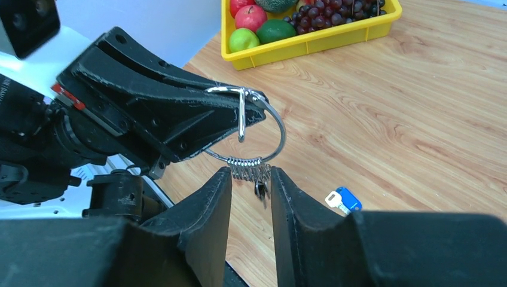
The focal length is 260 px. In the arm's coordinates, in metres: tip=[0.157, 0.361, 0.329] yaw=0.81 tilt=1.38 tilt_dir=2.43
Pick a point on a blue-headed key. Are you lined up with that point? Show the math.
Blue-headed key: at (351, 201)
Where the gripper would land, going straight down: (301, 242)
Gap right in the picture ≈ 0.086 m
Gap up in the picture ≈ 0.059 m
Picture right, in the arm's axes = (cos(yaw), sin(yaw)) = (cos(0.81), sin(0.81)) = (0.689, 0.724)
Picture up, in the arm's axes = (-sin(yaw), cos(yaw)) = (-0.724, 0.689)
Move = gap right · picture right + gap up · picture up = 0.086 · (0.689, 0.724) + 0.059 · (-0.724, 0.689) = (0.017, 0.103) m
Goal = tip + move = (0.157, 0.361) + (0.017, 0.103) = (0.174, 0.464) m
Distance to move = √(0.017² + 0.103²) = 0.104 m
Lined up (within 0.02 m)? 0.104 ≥ 0.02, so no
